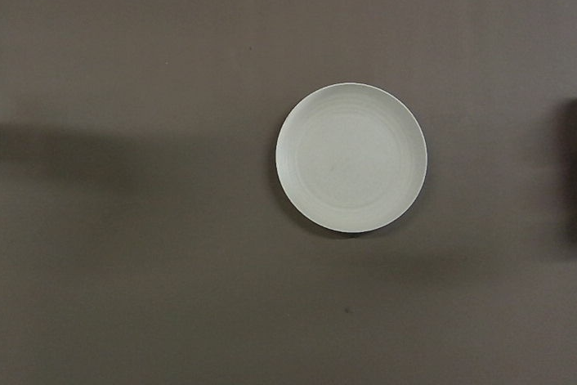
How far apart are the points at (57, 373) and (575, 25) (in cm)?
95.6
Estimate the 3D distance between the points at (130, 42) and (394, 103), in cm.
42.0
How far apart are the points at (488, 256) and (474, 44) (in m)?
0.33
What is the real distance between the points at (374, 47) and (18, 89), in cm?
56.2
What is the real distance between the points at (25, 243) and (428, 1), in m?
0.73
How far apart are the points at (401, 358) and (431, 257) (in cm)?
15.6
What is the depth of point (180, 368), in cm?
82.1
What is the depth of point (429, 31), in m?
0.88
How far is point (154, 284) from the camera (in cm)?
84.0
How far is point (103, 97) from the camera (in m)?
0.88
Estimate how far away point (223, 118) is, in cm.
86.8
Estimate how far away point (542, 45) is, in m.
0.88
